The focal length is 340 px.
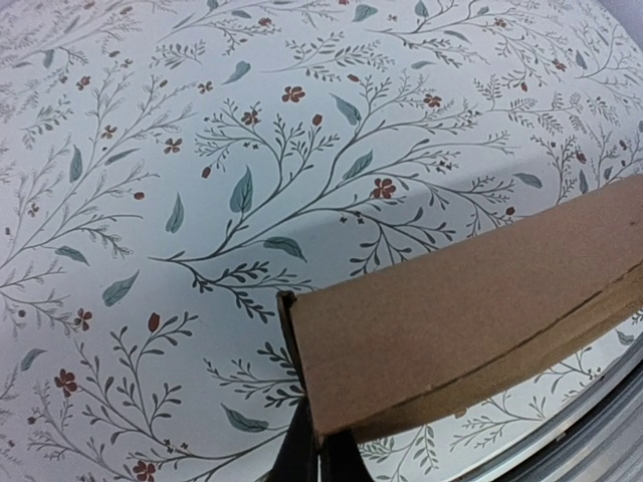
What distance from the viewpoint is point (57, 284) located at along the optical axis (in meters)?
0.19

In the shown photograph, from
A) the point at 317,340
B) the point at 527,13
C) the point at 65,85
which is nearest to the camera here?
the point at 317,340

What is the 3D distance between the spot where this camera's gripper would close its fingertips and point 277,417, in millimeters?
95

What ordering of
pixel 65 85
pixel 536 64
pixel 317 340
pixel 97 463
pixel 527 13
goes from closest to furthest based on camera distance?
pixel 317 340
pixel 97 463
pixel 65 85
pixel 536 64
pixel 527 13

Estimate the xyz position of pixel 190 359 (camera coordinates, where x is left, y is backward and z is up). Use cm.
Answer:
(7.4, -17.9, -7.1)

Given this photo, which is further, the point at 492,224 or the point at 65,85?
the point at 65,85

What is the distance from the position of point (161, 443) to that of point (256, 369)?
0.08 metres

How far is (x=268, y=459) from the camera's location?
0.06 m

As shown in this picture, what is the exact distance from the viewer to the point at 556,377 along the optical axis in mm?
178

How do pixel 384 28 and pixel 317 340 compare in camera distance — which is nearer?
pixel 317 340

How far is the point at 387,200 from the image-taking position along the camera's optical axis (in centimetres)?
21.1

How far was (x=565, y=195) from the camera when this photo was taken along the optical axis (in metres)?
0.22

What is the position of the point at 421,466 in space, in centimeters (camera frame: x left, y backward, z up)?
(-6.0, -16.3, -13.5)

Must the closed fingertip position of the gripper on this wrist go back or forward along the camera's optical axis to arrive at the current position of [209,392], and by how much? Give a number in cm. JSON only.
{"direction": "forward", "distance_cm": 8.2}

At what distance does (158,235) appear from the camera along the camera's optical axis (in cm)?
20.0

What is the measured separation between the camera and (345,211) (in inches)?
8.18

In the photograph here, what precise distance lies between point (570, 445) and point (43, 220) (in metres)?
0.42

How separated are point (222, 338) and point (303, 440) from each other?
13.0 centimetres

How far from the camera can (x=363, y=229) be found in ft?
0.67

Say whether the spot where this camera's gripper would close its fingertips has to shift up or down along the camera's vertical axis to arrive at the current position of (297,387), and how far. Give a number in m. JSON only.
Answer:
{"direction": "down", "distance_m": 0.031}

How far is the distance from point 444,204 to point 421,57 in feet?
0.44

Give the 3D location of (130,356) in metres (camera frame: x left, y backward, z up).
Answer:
(0.114, -0.177, -0.073)

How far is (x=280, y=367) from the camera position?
0.591ft

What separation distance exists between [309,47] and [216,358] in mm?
238

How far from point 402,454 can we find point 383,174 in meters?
0.17

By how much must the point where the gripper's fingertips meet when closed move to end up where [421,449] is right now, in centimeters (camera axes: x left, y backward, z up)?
(-6.0, -7.4, -7.1)

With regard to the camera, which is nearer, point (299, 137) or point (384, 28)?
point (299, 137)
